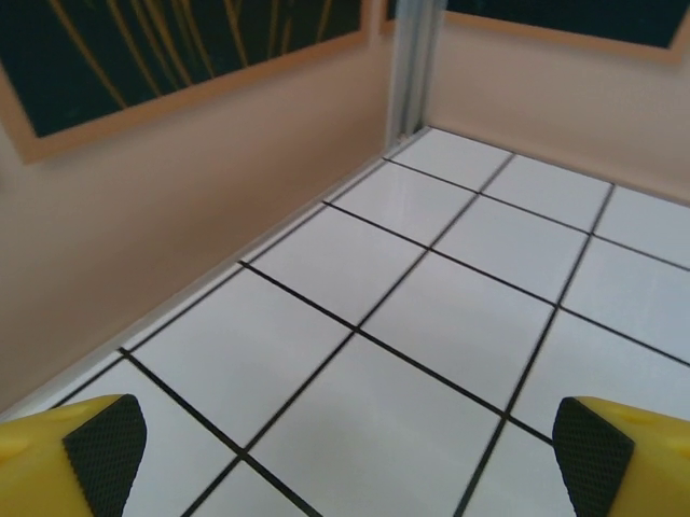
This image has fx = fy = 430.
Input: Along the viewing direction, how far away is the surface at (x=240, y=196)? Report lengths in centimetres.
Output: 35.2 cm.
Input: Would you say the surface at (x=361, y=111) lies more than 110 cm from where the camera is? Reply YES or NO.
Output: NO.
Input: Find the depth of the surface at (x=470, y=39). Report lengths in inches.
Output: 18.1 in.
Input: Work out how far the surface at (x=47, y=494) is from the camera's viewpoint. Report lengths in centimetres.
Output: 6.6 cm.
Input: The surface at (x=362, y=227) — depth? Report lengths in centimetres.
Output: 35.6 cm.
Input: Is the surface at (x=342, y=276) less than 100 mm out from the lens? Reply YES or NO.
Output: NO.
